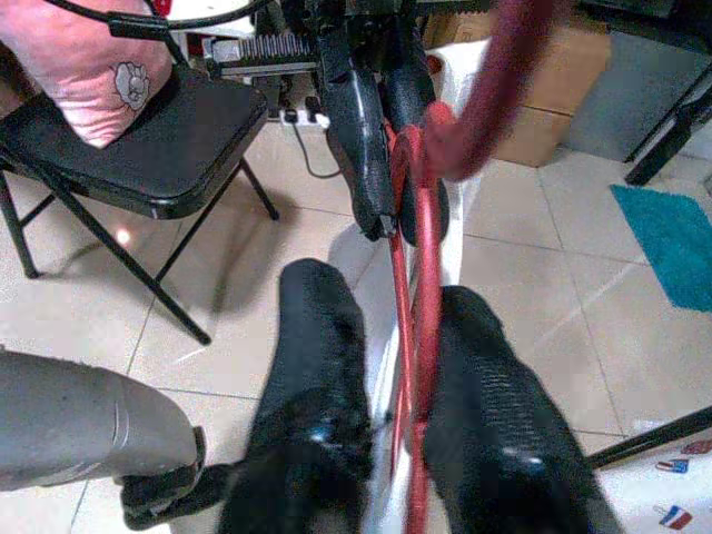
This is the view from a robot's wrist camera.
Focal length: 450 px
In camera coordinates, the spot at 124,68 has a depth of 752 millimeters.
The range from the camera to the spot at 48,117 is 796 millimeters.
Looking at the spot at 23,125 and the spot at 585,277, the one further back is the spot at 585,277.
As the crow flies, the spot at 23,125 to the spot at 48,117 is 40 millimeters.
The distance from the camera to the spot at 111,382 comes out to 396 millimeters.
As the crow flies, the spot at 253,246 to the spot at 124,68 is 529 millimeters.
